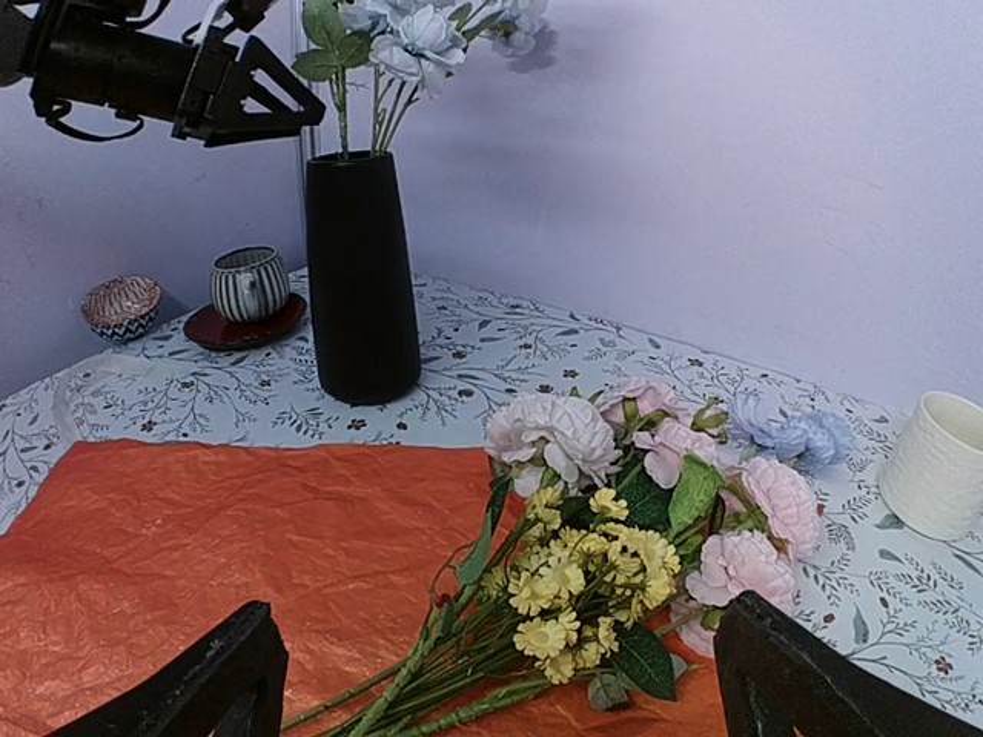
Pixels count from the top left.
In a top-to-bottom list of what's in the photo, would the black vase be placed after the white mug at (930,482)?

No.

If the robot visits the black vase first and then the white mug, which way does it travel between them, right or left?

Right.

Which would be the incorrect pick if the instruction was 'take the one on the left in this view', the black vase or the white mug?

The white mug.

